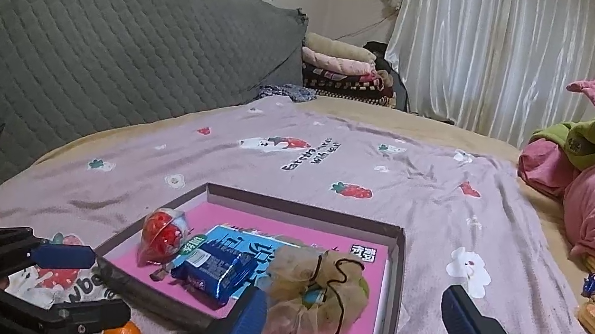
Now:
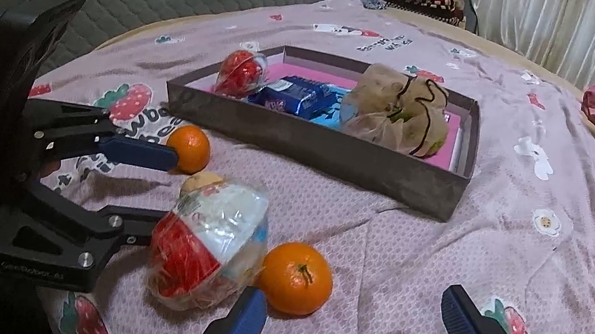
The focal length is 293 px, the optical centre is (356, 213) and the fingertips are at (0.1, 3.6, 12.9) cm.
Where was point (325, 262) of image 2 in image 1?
out of view
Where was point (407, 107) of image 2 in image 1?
[320, 290]
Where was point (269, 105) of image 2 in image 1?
[191, 282]
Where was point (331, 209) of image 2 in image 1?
out of view
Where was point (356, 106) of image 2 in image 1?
[270, 292]
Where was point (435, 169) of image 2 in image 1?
out of view
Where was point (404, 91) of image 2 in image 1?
[316, 275]
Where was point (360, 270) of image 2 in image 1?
out of view
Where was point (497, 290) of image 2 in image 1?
out of view
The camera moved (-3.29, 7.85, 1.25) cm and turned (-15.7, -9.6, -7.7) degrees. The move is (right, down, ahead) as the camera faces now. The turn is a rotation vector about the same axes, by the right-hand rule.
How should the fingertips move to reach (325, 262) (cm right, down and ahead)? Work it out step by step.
In image 1: out of view, so can't triangulate
Depth by eye ≈ 14.7 cm
Right of the camera = (x - centre x) × depth / focal length = (325 - 356) × 14.7 / 293 = -1.6 cm
Down from the camera = (y - centre y) × depth / focal length = (262 - 213) × 14.7 / 293 = 2.5 cm
Offset = (right, down, depth) - fingertips = (-1.6, 2.5, 14.7) - (0.1, 3.6, 12.9) = (-1.7, -1.1, 1.8) cm
Between the fingers? no
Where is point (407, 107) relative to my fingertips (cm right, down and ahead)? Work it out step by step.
In image 1: (320, 290)
Lens distortion: too large to triangulate
Depth by eye ≈ 21.8 cm
Right of the camera ≈ 4.0 cm
Down from the camera ≈ -8.3 cm
Offset = (right, down, depth) - fingertips = (4.0, -8.3, 21.8) - (0.1, 3.6, 12.9) = (3.9, -11.9, 8.9) cm
Between the fingers? no
